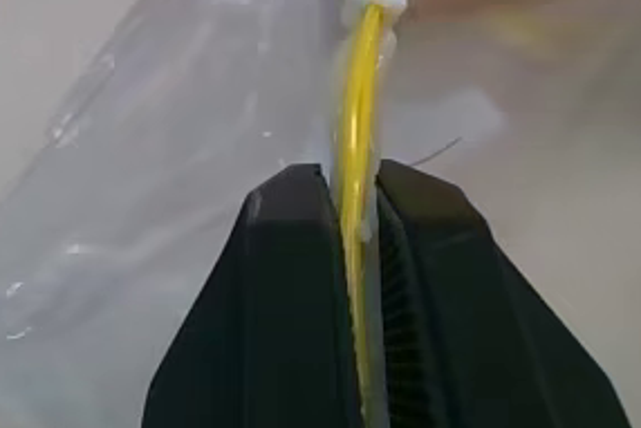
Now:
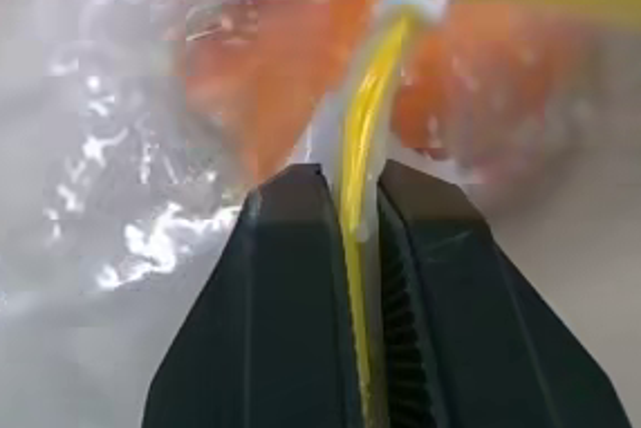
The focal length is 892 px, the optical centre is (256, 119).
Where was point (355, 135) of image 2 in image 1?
moved
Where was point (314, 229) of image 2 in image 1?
on the gripper
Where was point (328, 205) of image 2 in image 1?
on the gripper
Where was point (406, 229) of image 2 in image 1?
on the gripper
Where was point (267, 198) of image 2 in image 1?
on the gripper
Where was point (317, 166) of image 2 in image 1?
on the gripper
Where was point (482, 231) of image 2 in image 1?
on the gripper
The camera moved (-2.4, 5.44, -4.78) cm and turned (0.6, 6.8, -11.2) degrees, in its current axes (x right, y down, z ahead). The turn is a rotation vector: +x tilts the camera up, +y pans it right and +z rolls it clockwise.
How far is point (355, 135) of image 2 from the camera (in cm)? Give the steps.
Match in image 1: it moved, so can't triangulate
Estimated depth ~ 8.7 cm
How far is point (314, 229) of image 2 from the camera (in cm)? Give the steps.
Match in image 1: it moves with the camera, so can't triangulate
Estimated depth ~ 7.6 cm
